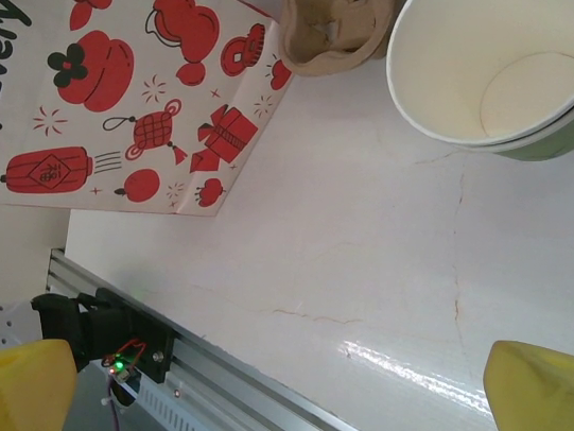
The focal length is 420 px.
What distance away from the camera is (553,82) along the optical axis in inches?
9.69

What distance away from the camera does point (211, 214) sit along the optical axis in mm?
464

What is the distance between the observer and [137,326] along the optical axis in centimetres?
54.3

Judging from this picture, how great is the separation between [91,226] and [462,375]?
596 millimetres

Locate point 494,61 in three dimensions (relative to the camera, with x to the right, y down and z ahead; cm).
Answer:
(12.5, -9.3, 25.3)

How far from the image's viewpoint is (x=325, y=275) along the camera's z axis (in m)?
0.369

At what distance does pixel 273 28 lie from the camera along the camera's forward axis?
36.0cm

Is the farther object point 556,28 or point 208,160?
point 208,160

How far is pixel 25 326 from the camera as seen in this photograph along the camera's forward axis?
0.432 meters

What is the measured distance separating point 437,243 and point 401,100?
5.63 inches

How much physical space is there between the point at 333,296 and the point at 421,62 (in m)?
0.211

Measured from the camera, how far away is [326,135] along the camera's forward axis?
1.243 feet

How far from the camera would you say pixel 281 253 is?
1.324 feet

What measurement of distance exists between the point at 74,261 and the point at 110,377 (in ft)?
0.732

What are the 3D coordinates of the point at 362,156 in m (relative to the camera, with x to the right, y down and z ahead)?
(0.063, -0.050, 0.353)

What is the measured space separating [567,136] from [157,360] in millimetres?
473

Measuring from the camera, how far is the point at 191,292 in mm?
490

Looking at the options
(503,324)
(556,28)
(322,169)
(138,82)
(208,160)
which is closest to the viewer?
(556,28)

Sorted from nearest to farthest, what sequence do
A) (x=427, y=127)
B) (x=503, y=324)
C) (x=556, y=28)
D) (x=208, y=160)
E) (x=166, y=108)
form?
1. (x=427, y=127)
2. (x=556, y=28)
3. (x=503, y=324)
4. (x=166, y=108)
5. (x=208, y=160)

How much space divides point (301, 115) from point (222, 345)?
0.256 meters

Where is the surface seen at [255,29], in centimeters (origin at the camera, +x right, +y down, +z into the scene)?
(-2.7, -15.7, 34.9)

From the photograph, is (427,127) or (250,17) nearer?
(427,127)

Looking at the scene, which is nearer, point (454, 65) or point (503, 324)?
point (454, 65)
